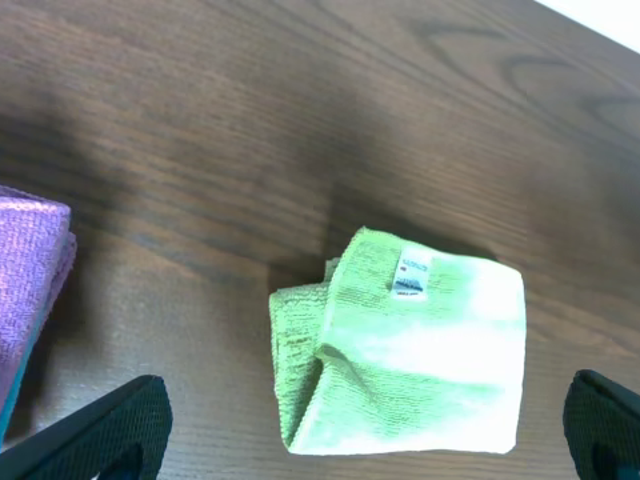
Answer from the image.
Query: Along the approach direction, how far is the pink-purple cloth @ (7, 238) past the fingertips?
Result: 74 mm
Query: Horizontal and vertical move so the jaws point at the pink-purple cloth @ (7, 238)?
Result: left: 132 mm, up: 2 mm
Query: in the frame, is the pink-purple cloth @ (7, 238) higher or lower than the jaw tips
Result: higher
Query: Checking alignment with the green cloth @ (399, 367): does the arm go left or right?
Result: right
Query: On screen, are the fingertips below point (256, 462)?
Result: no
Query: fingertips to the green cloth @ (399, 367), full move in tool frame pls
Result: right: 24 mm, down: 105 mm, forward: 124 mm
